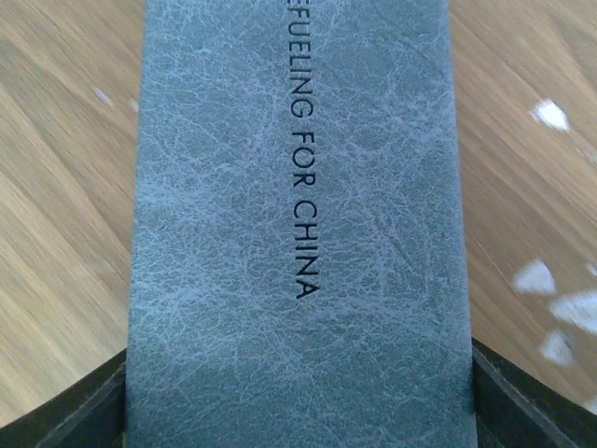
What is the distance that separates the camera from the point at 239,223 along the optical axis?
7.5cm

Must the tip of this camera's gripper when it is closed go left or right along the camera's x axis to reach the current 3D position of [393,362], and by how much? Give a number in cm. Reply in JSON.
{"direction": "right", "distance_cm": 1.8}

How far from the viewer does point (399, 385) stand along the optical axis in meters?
0.072

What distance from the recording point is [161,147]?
76 millimetres

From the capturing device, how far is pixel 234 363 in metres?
0.070

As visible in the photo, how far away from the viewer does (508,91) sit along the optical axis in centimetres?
11.5

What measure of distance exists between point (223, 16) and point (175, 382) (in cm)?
7.8

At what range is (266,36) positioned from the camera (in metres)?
0.082

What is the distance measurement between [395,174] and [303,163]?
0.020 metres

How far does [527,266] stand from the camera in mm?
108

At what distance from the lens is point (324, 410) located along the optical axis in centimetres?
7.0

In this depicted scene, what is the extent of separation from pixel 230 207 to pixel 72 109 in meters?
0.069

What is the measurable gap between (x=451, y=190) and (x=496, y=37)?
0.240ft

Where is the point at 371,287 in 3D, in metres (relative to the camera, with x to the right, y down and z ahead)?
(0.015, 0.012, 0.074)

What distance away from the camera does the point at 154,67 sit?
79mm

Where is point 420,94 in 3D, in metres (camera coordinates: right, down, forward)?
(0.027, -0.029, 0.081)

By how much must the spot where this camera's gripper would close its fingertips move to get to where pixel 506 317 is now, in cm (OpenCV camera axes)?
(6.0, -0.6, 1.0)

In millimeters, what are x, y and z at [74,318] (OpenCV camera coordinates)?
(-62, 25, 99)

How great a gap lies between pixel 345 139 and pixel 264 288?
3.6cm

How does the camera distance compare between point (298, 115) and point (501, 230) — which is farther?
point (501, 230)

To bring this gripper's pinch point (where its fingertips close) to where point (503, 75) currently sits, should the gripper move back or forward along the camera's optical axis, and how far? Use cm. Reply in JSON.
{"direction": "forward", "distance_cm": 2.0}

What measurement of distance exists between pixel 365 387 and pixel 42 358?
0.282 ft

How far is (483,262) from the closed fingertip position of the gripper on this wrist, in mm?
59

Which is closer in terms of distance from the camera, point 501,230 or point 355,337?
point 355,337
